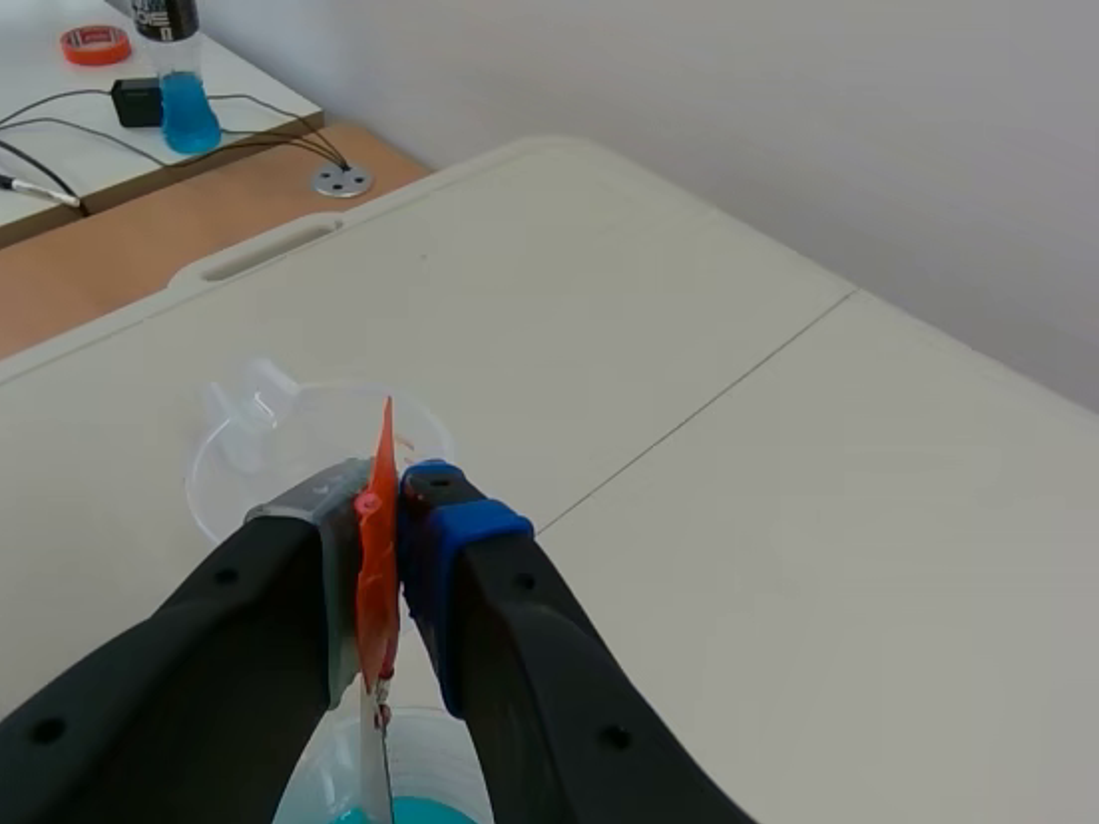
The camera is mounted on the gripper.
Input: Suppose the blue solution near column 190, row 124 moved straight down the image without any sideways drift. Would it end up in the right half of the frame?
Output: no
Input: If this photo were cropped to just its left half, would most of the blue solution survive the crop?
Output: yes
